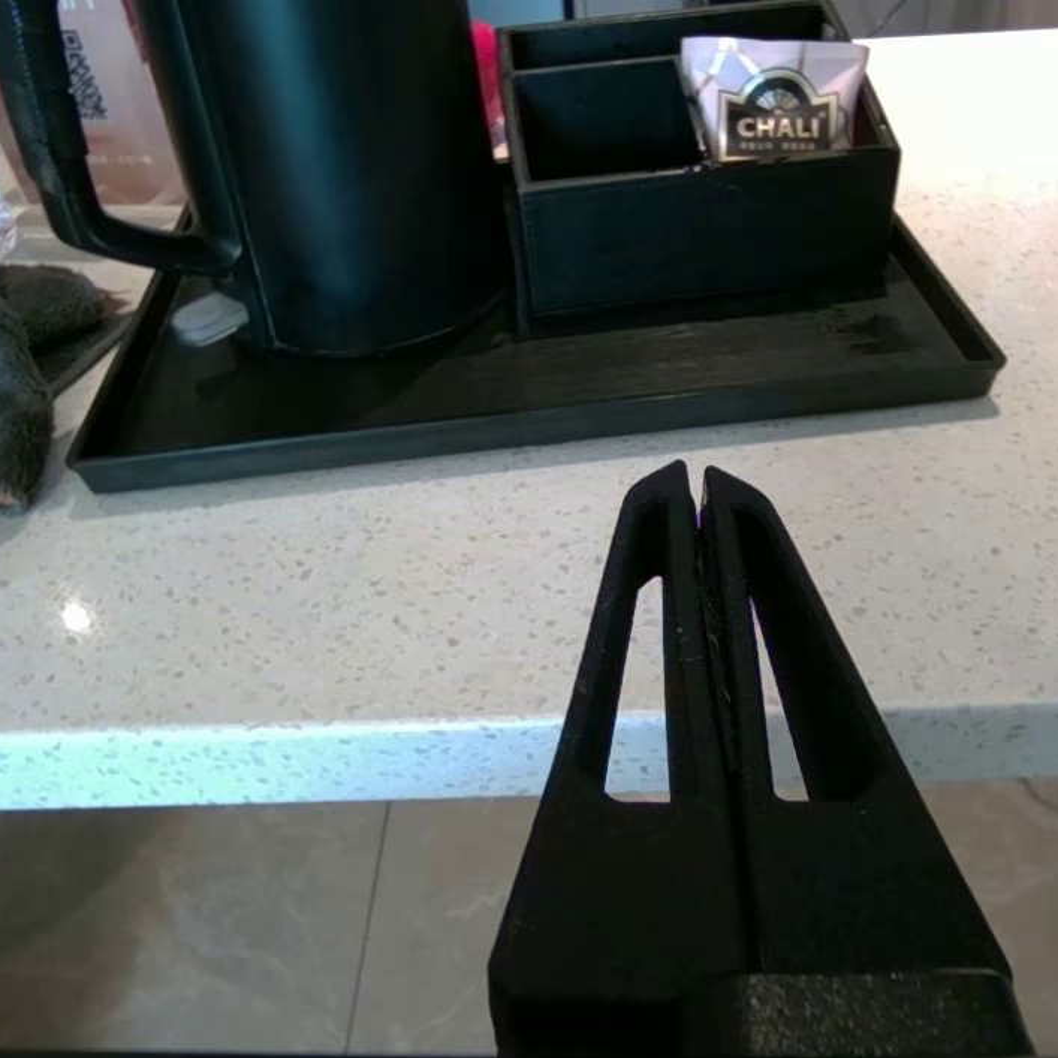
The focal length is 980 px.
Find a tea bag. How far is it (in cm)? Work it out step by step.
Pixel: (772, 87)
Endpoints: (696, 99), (856, 99)
Size in the image = 856 − 696 = 160 px
Physical size ≈ 7.1 cm
Depth = focal length × physical size / size in the image = 980 × 7.1 / 160 = 43.5 cm
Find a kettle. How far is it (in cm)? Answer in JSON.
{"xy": [320, 99], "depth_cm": 35.0}
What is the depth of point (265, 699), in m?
0.296
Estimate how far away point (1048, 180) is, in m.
0.518
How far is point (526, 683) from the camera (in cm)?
29.6
